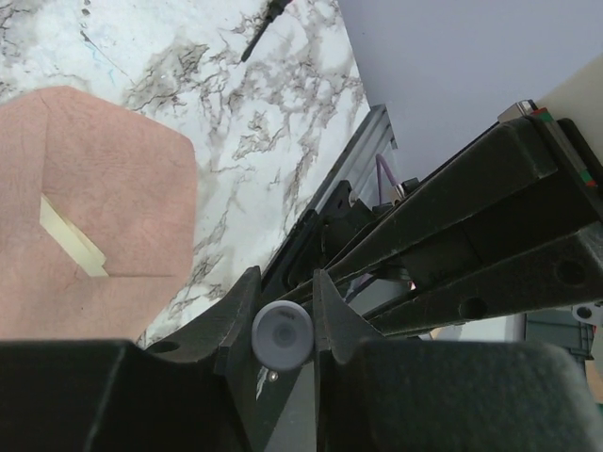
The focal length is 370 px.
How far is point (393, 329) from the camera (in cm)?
14.4
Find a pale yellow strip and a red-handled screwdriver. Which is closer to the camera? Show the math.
Pale yellow strip: at (61, 230), depth: about 22.4 cm
Red-handled screwdriver: at (275, 13), depth: about 39.4 cm
Depths: 22.4 < 39.4
Closer to the camera: pale yellow strip
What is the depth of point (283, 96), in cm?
42.2
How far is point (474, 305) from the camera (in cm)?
13.2
